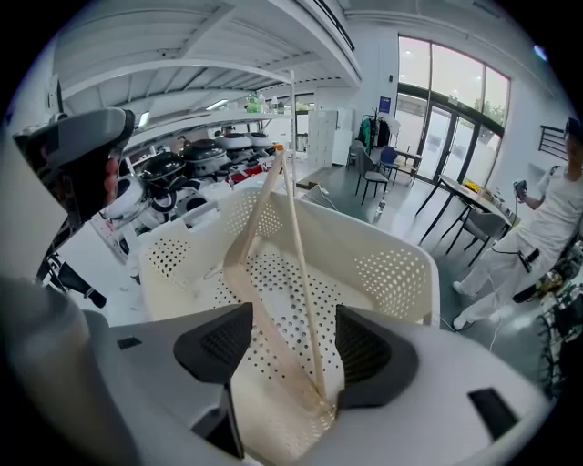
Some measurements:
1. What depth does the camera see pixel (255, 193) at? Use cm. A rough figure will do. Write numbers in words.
twenty-nine centimetres
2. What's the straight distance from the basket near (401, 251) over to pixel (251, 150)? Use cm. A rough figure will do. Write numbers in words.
one hundred thirty-three centimetres
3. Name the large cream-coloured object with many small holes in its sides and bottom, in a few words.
A plastic basket
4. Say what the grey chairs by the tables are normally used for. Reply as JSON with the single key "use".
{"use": "sitting on"}
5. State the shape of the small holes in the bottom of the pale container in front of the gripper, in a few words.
Round
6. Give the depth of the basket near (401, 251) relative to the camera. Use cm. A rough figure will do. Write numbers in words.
seventeen centimetres
